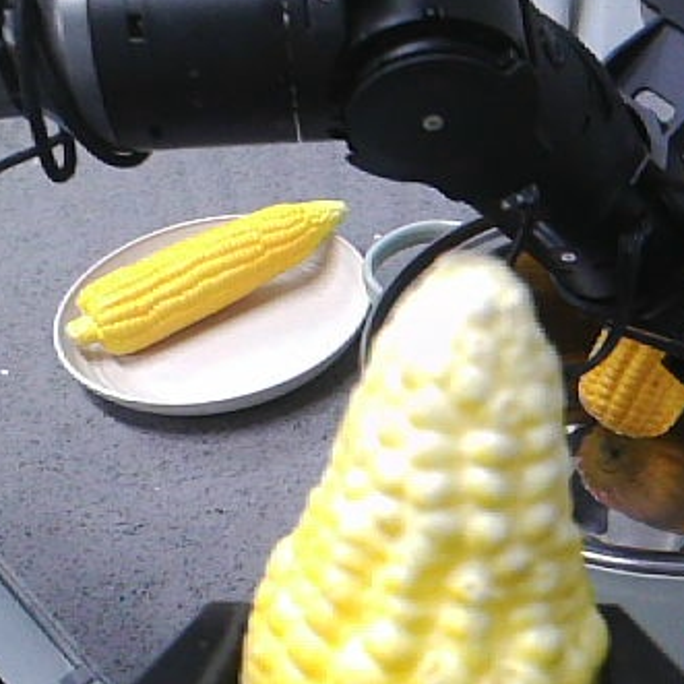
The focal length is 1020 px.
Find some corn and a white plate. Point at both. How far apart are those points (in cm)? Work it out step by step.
Corn: pixel (153, 298), depth: about 62.4 cm
White plate: pixel (263, 346), depth: about 63.7 cm
Difference across the image: about 7.0 cm
Depth difference = 63.7 - 62.4 = 1.3 cm
Total distance = sqrt(difference across the image^2 + depth difference^2) = sqrt(7.0^2 + 1.3^2) = 7.1 cm
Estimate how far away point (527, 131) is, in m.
0.299
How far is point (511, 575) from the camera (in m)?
0.089
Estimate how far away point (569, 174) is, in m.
0.322
